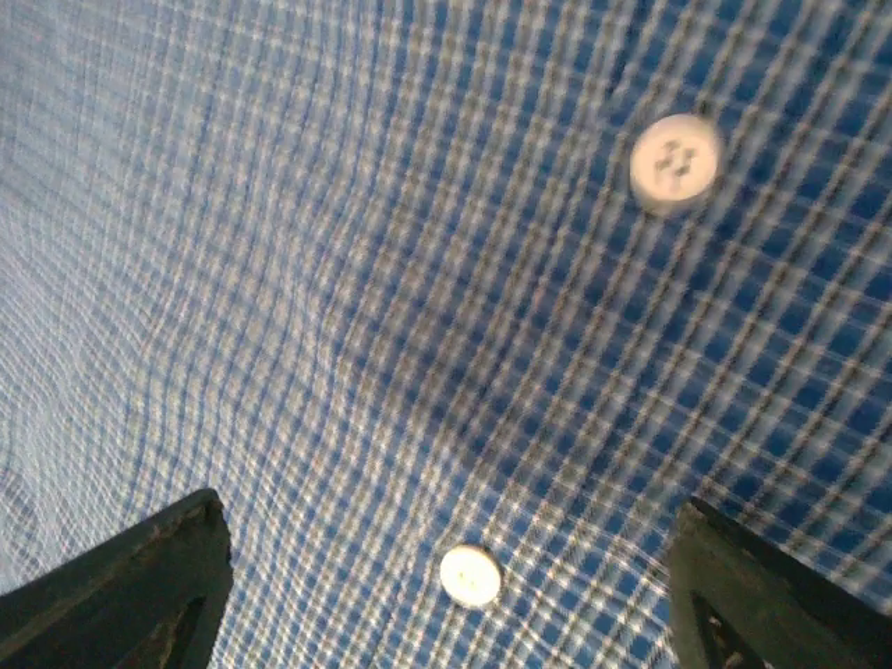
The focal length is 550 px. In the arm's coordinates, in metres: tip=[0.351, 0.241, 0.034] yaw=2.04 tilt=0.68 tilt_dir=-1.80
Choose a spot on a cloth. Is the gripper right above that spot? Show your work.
Cloth: at (339, 272)
Where the gripper would land: (500, 487)
Offset right in the picture ≈ -0.041 m
Offset up in the picture ≈ 0.045 m
Picture right, in the arm's axes = (cos(yaw), sin(yaw)) = (cos(2.04), sin(2.04)) = (-0.452, 0.892)
Picture up, in the arm's axes = (-sin(yaw), cos(yaw)) = (-0.892, -0.452)
Move = offset right · picture right + offset up · picture up = -0.041 · (-0.452, 0.892) + 0.045 · (-0.892, -0.452) = (-0.022, -0.057) m
Target = tip + move = (0.351, 0.241) + (-0.022, -0.057) = (0.329, 0.184) m
Distance to move = √((-0.022)² + (-0.057)²) = 0.061 m
Lined up (within 0.02 m)? 0.061 ≥ 0.02, so no
